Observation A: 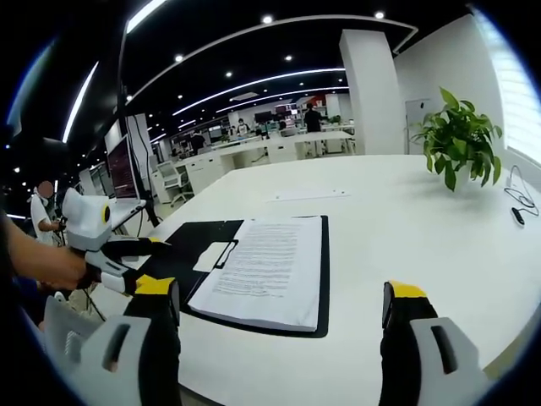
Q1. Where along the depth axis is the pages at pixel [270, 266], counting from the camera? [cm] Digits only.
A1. 31.5

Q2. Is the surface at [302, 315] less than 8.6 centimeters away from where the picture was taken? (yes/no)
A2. No

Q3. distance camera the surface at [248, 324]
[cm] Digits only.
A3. 21.9

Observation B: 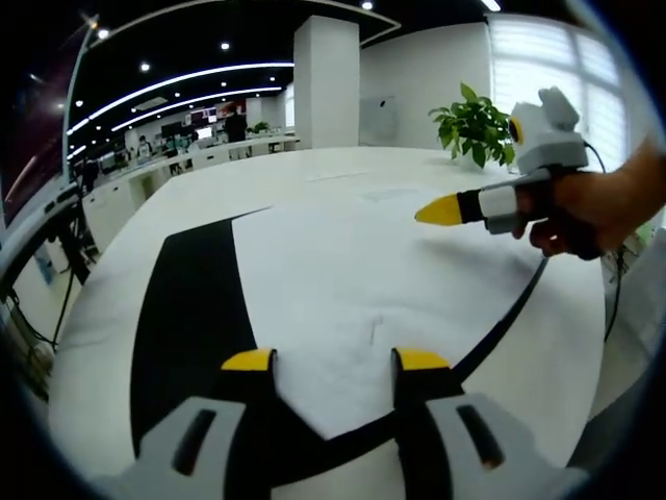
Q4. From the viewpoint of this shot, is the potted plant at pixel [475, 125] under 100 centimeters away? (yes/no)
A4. Yes

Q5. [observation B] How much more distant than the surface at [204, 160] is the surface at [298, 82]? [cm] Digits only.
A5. 60.2

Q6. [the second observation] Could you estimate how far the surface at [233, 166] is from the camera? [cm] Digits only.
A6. 73.2

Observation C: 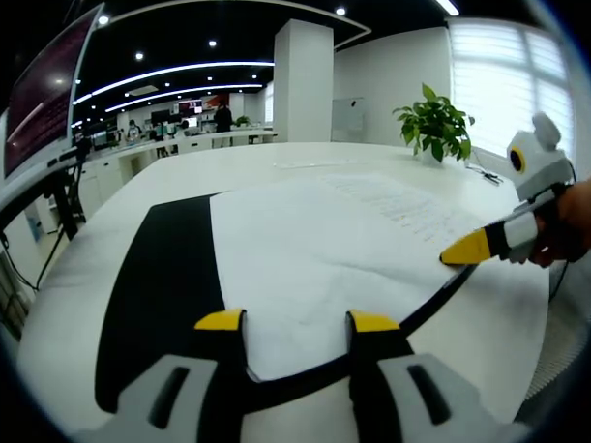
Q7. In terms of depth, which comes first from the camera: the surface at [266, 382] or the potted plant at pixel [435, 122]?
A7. surface at [266, 382]

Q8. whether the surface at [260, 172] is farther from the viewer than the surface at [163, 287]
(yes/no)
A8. Yes

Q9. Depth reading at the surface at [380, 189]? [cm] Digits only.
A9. 33.1

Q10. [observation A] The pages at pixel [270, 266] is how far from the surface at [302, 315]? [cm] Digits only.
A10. 11.9

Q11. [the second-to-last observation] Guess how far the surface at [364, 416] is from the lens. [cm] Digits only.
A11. 8.5

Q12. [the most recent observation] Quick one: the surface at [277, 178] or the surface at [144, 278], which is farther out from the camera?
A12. surface at [277, 178]

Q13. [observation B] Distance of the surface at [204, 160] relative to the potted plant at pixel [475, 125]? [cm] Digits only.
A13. 221.1

